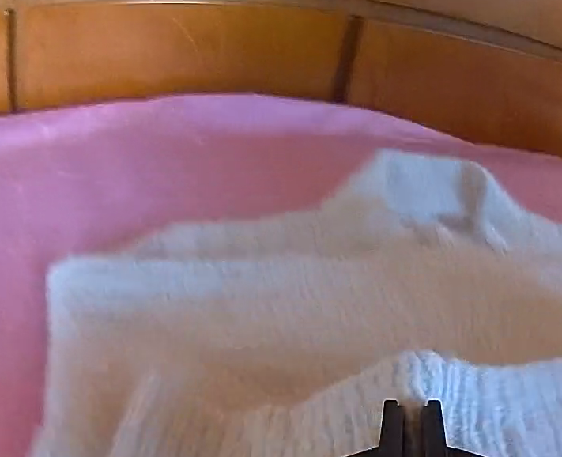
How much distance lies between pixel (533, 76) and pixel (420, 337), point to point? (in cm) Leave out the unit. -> 48.3
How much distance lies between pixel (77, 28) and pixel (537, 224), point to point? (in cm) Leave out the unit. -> 47.1
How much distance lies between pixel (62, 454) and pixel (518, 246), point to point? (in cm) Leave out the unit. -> 28.3
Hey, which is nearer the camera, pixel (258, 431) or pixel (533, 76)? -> pixel (258, 431)
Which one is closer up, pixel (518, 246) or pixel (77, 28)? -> pixel (518, 246)
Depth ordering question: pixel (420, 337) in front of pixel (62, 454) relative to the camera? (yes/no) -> no
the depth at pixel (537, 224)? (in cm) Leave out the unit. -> 31.1
